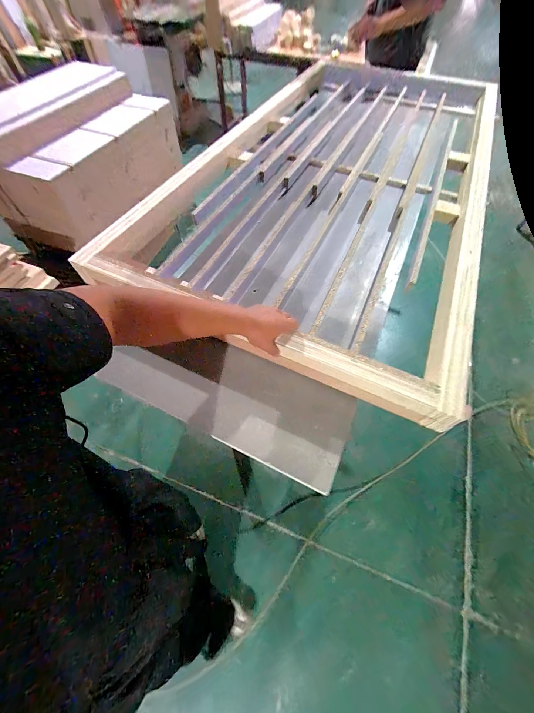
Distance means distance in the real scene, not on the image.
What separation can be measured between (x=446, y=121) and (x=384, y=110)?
0.30m

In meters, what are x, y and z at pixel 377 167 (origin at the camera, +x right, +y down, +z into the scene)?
(0.480, -0.825, 1.165)

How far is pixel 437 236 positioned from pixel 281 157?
0.73m

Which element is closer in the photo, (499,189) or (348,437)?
(348,437)

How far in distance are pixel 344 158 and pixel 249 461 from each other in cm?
124.3

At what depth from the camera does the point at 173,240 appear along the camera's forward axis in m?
1.00

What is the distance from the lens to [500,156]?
1.30 metres

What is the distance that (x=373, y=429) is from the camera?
1.880 ft

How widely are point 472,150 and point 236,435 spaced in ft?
4.89

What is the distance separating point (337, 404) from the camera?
61.1 cm

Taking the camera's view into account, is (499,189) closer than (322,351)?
No

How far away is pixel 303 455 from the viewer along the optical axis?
0.58m

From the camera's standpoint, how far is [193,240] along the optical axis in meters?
0.88

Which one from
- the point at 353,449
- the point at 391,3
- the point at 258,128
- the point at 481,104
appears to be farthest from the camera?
the point at 391,3

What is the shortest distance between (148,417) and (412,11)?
96.65 inches

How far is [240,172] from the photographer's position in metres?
1.06

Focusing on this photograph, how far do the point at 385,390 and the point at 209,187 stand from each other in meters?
0.99

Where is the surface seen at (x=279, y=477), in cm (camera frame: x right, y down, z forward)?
(2.6, 25.5, 56.4)

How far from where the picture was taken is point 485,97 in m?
1.28

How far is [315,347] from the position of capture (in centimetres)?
59.0

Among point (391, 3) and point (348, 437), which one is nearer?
point (348, 437)

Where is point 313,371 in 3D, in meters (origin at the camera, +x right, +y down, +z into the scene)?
(0.107, 0.034, 0.615)

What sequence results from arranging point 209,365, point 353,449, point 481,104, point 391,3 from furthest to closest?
point 391,3, point 481,104, point 209,365, point 353,449
